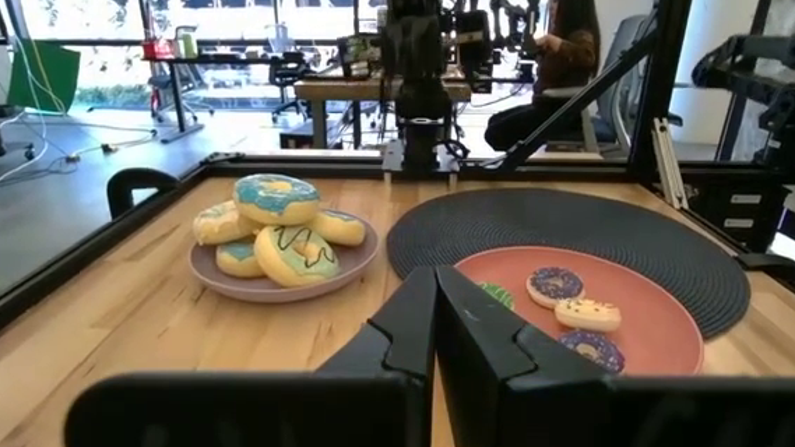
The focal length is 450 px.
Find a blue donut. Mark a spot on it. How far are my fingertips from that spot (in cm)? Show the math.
Where the fingertips would meet: pixel (438, 288), depth ≈ 11.0 cm
Blue donut: pixel (275, 199), depth ≈ 42.0 cm
Forward = object depth − fingertip depth = 42.0 − 11.0 = 31.0 cm
Right of the fingertips ≈ -12.2 cm
Down from the fingertips ≈ -2.9 cm
Total distance = √(forward² + right² + down²) = √(31.0² + (-12.2)² + (-2.9)²) = 33.4 cm
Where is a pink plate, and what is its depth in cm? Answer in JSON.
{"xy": [658, 338], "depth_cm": 34.7}
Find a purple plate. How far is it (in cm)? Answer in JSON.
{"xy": [248, 289], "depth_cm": 39.7}
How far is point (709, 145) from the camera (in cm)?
331.8
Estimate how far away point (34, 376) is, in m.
0.33
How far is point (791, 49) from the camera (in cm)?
66.7
